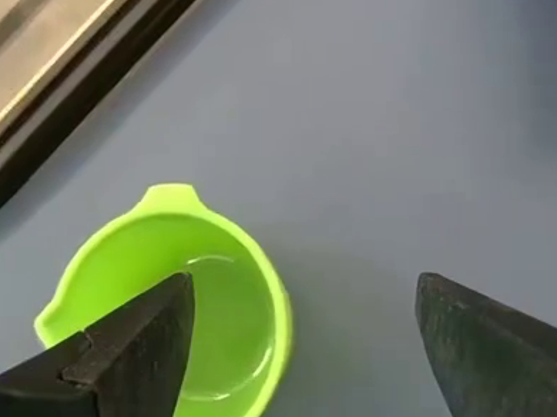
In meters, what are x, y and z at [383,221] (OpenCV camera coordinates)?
(0.044, 0.005, 0.196)

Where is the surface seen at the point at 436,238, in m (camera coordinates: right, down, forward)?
(0.065, 0.012, 0.191)

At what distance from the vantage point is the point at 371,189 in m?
0.200

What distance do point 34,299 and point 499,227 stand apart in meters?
0.212

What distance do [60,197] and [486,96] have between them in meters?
0.205

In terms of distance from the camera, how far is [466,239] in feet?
0.618

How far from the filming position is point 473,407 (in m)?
0.083

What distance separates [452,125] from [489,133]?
0.59 inches

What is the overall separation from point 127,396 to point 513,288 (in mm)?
161

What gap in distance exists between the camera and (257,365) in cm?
19.2

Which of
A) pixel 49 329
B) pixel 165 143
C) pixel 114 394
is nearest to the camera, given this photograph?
pixel 114 394

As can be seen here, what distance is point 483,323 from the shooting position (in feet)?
0.261

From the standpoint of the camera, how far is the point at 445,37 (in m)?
0.207

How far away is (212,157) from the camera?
21.7cm

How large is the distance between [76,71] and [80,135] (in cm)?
3.2

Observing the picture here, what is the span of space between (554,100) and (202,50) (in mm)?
160

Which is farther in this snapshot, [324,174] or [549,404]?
[324,174]

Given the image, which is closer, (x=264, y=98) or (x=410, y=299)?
(x=410, y=299)

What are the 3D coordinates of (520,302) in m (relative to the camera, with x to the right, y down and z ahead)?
(0.094, 0.036, 0.180)

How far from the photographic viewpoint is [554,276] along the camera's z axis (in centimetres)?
17.9

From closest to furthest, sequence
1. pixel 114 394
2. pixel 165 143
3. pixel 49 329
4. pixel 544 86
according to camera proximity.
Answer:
1. pixel 114 394
2. pixel 49 329
3. pixel 544 86
4. pixel 165 143

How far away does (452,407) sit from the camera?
0.299 ft

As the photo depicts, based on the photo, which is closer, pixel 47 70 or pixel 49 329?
pixel 49 329
